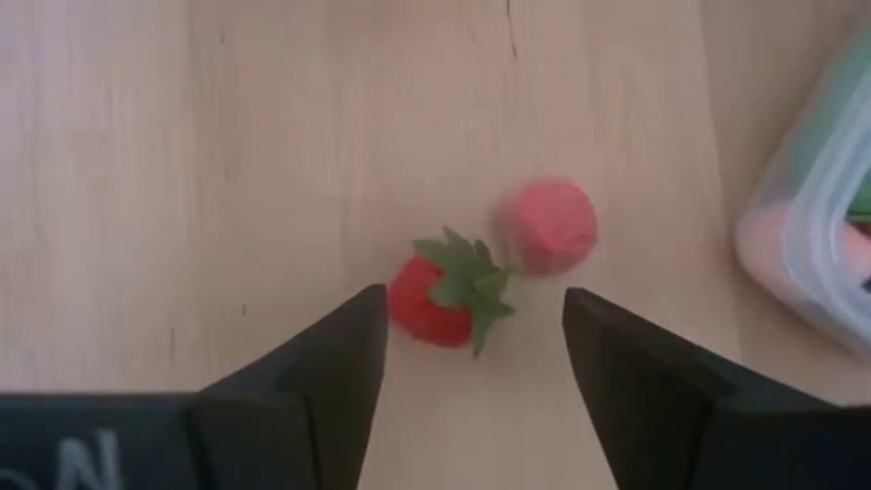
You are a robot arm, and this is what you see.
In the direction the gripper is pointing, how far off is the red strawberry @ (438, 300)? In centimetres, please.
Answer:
2.1 cm
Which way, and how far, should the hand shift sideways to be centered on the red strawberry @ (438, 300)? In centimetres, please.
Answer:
0.9 cm left
